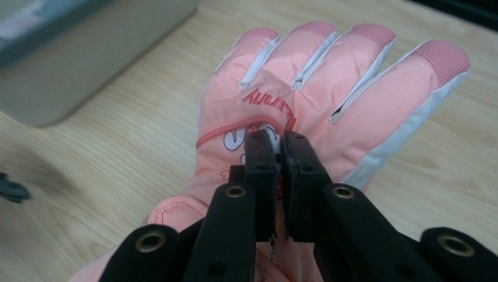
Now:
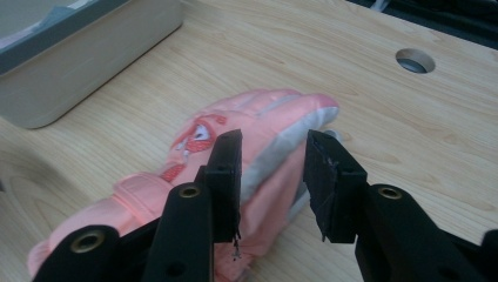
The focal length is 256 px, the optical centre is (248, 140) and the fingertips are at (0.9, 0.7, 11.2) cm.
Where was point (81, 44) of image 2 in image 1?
[94, 32]
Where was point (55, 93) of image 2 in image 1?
[66, 87]
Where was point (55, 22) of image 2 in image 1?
[60, 8]
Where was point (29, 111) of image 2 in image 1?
[38, 107]
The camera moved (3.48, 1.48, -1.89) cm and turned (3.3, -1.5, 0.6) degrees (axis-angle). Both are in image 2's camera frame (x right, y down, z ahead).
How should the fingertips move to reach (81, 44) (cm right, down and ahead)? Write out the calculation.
In image 1: (94, 32)
Lens distortion: small
With the camera's turn undone = (94, 32) rotated by (-3.3, 1.5, -0.6) degrees = (105, 52)
Shift in x = 105 − 81 = 24 px
Pixels from centre = 105 − 248 = -143 px
Depth = (focal length × move right − pixels from centre × move ahead) ÷ shift = (256 × 3.48 − (-143) × (-1.89)) ÷ 24 = (890.88 − 270.27) ÷ 24 = 620.61 ÷ 24 = 25.9 cm
Right of the camera ≈ -17.1 cm
Down from the camera ≈ -9.9 cm
Offset = (right, down, depth) − fingertips = (-17.1, -9.9, 25.9) − (0.9, 0.7, 11.2) = (-18.0, -10.6, 14.7) cm
Between the fingers? no
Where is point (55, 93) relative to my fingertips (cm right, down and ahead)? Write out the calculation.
In image 1: (66, 87)
Lens distortion: small
With the camera's turn undone = (66, 87) rotated by (-3.3, 1.5, -0.6) degrees = (77, 105)
Shift in x = 77 − 55 = 22 px
Pixels from centre = 77 − 248 = -171 px
Depth = (focal length × move right − pixels from centre × move ahead) ÷ shift = (256 × 3.48 − (-171) × (-1.89)) ÷ 22 = (890.88 − 323.19) ÷ 22 = 567.69 ÷ 22 = 25.8 cm
Right of the camera ≈ -19.6 cm
Down from the camera ≈ -4.8 cm
Offset = (right, down, depth) − fingertips = (-19.6, -4.8, 25.8) − (0.9, 0.7, 11.2) = (-20.5, -5.5, 14.6) cm
Between the fingers? no
